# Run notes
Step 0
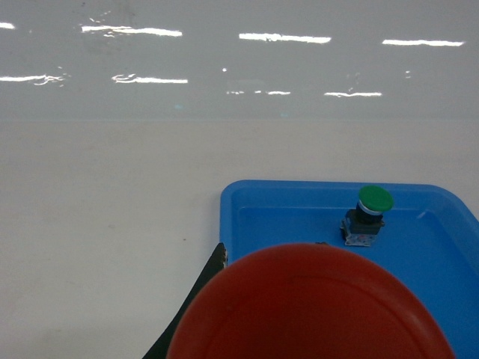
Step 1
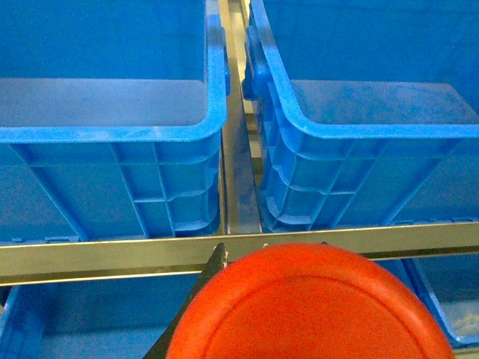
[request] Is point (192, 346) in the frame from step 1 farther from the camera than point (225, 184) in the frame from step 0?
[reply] No
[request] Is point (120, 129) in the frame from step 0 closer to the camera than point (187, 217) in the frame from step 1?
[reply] No
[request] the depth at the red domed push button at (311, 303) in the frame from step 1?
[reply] 71mm
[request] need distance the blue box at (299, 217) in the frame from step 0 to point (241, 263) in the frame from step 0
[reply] 336mm
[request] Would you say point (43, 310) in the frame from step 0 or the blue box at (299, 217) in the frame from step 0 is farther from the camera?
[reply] The blue box at (299, 217) in the frame from step 0
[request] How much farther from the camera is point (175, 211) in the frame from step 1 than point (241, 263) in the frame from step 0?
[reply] 213mm
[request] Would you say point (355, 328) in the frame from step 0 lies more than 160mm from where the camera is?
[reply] No
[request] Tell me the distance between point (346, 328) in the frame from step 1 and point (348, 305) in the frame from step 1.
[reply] 6mm
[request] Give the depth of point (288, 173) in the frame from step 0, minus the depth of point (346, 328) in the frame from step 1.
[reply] 412mm
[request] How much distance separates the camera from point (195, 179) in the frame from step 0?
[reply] 452mm
